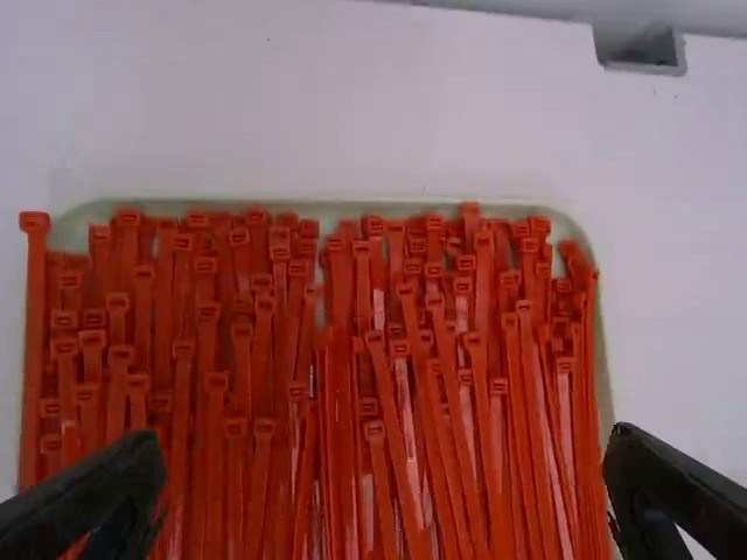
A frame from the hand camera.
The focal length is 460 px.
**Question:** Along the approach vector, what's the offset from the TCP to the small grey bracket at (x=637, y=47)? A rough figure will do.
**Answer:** About 268 mm along the axis.

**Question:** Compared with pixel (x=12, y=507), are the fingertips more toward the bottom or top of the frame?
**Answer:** The fingertips are nearer the top of the frame than pixel (x=12, y=507).

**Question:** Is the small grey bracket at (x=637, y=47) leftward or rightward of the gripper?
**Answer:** Right.

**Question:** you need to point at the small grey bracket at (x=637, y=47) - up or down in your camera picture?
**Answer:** Head up to aim at the small grey bracket at (x=637, y=47).

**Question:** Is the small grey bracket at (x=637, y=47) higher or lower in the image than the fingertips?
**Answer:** In the image, the small grey bracket at (x=637, y=47) appears higher than the fingertips.

